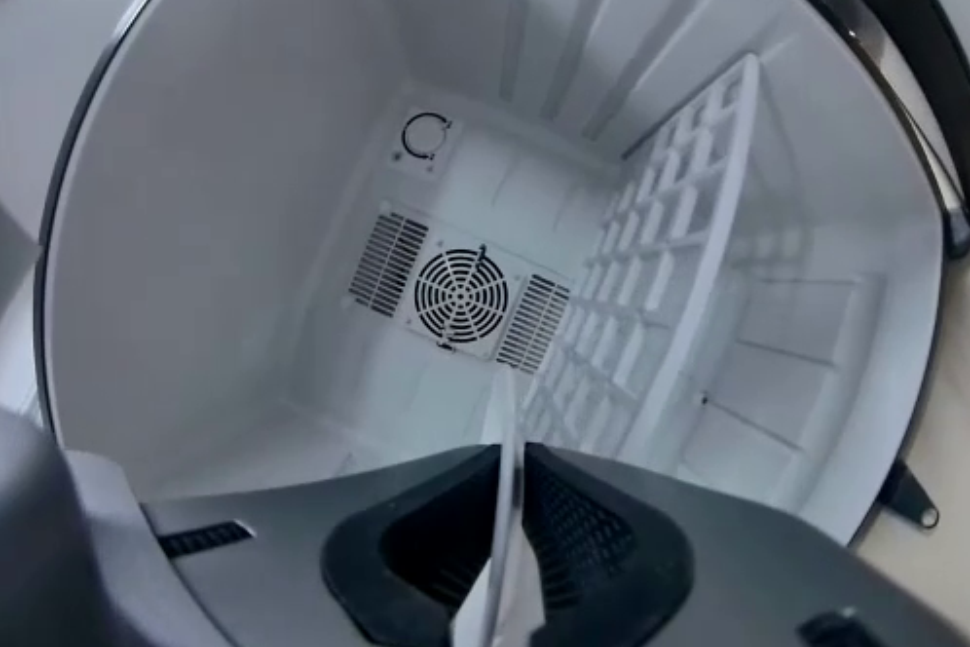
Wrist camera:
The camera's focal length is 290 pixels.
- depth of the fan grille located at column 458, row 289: 24.5 cm.
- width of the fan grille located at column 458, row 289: 7.9 cm.
